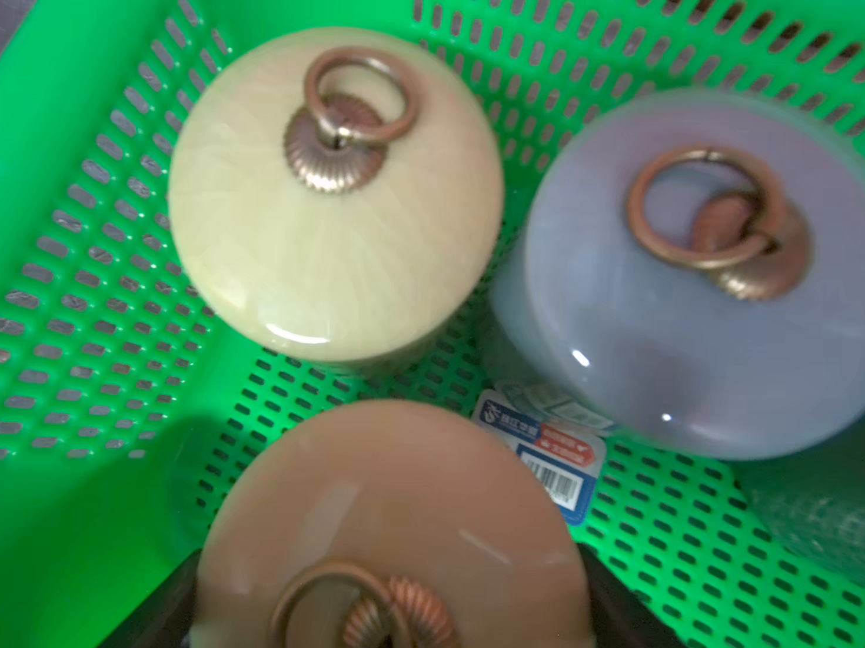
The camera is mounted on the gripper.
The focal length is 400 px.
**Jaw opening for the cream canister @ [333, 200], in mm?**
~76 millimetres.

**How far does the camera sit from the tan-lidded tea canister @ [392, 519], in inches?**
~2.6 inches.

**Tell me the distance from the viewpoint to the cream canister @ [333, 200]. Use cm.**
~8.2 centimetres.

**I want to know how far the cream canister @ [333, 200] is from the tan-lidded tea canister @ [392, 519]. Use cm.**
~5.9 centimetres.

